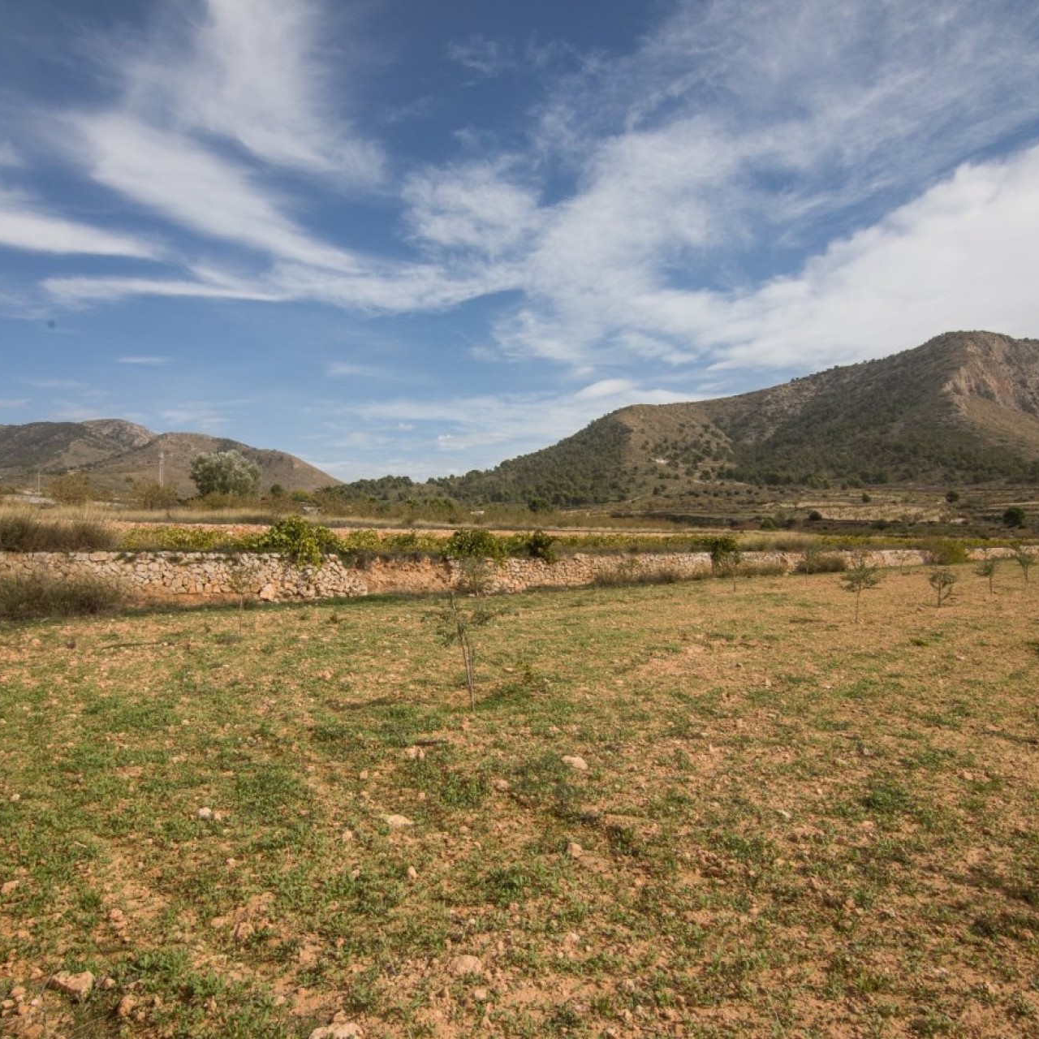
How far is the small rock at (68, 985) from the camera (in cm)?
314.5
